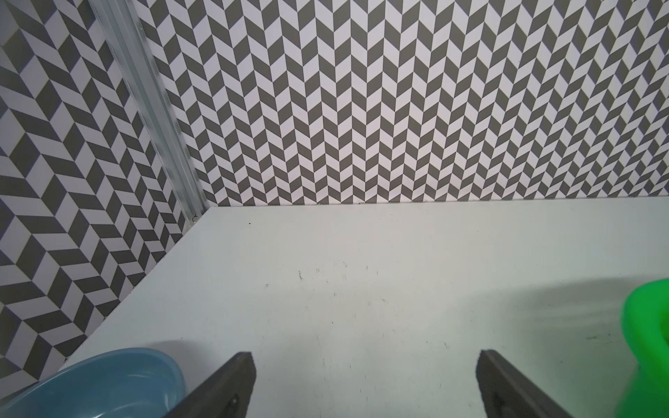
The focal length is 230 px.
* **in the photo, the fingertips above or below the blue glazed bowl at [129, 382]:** above
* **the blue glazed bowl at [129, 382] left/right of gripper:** left
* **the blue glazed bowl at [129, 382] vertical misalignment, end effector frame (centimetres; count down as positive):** 13
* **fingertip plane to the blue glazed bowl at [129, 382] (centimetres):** 6
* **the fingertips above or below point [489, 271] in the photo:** below
